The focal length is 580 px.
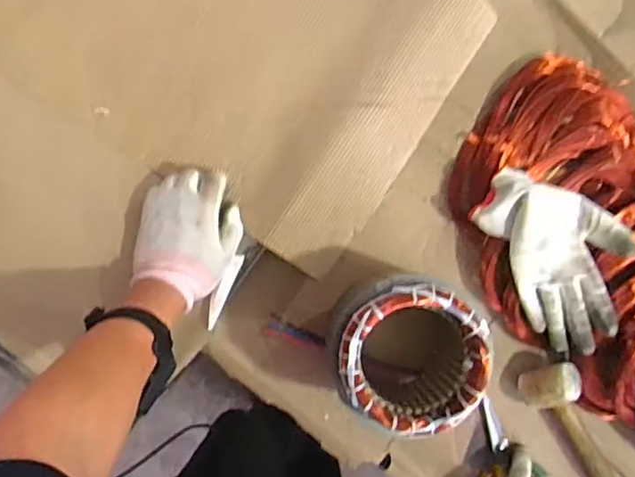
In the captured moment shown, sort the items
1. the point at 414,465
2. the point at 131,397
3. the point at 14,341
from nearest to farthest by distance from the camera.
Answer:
the point at 131,397 < the point at 14,341 < the point at 414,465

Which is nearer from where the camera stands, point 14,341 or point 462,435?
point 14,341

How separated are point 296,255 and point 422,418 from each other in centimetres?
21.9

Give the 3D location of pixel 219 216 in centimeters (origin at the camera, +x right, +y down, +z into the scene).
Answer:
(-10.2, -2.3, 61.7)

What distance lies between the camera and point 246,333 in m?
0.691

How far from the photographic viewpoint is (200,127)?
657 millimetres

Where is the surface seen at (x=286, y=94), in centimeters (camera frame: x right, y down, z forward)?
(-3.4, -15.7, 65.0)

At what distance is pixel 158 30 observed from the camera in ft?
2.132

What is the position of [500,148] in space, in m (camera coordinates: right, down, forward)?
(0.211, -0.103, 0.677)

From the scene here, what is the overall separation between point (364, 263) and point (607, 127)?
32.0 centimetres

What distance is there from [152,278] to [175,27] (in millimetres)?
273

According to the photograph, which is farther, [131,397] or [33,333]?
[33,333]

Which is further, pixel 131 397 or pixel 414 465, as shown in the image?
pixel 414 465

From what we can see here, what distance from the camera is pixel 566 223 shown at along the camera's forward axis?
62.9 cm

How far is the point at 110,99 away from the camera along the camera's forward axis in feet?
2.141

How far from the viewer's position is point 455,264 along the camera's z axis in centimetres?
69.6

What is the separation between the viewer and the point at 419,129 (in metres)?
0.664

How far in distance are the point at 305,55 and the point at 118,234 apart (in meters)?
0.284

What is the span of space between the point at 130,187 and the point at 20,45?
7.36 inches

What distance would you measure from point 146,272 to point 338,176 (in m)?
0.228

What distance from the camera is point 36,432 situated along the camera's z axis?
0.353m

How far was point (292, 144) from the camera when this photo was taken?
2.126ft

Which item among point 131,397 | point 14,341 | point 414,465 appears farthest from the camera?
point 414,465
